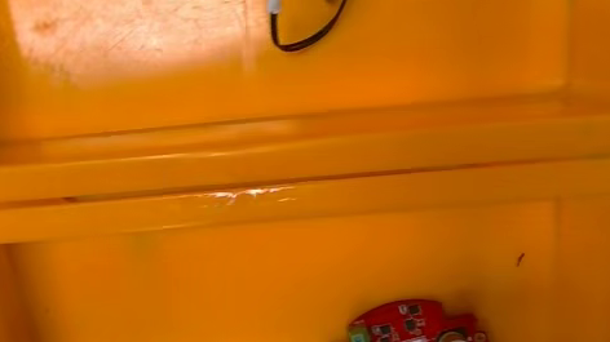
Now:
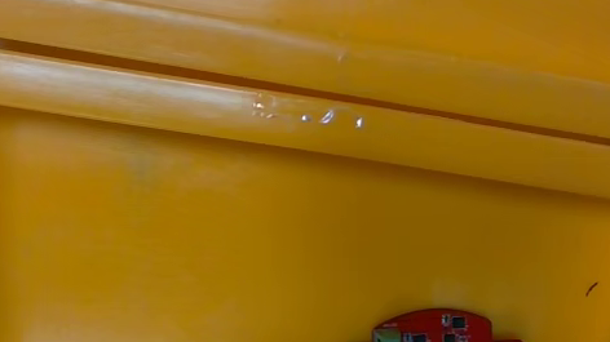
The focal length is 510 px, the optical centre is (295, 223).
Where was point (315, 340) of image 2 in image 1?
out of view
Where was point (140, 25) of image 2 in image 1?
[96, 172]
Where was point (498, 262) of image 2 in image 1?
[432, 255]
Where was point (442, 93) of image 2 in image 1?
[305, 166]
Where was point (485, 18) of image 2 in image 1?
[364, 73]
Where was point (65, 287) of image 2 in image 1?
[112, 341]
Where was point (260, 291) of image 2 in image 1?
[252, 315]
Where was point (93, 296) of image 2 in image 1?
out of view
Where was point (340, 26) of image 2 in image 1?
[256, 108]
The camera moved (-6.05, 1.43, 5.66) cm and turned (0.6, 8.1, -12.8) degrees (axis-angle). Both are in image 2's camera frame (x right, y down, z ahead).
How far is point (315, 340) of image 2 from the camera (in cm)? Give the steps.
Same point in image 1: out of view, so can't triangulate
Depth by eye ≈ 23.2 cm
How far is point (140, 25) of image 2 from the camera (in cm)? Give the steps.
Same point in image 1: (96, 172)
Lens distortion: small
Corrected for the turn = (96, 172) rotated by (-0.6, -8.1, 12.8) degrees = (26, 120)
Shift in x = 26 - 140 = -114 px
Pixels from centre = 26 - 295 = -269 px
Depth = (focal length · move right - pixels from centre · move ahead) / shift = (510 · (-6.05) - (-269) · 5.66) / (-114) = (-3085.5 - (-1522.54)) / (-114) = -1562.96 / (-114) = 13.7 cm
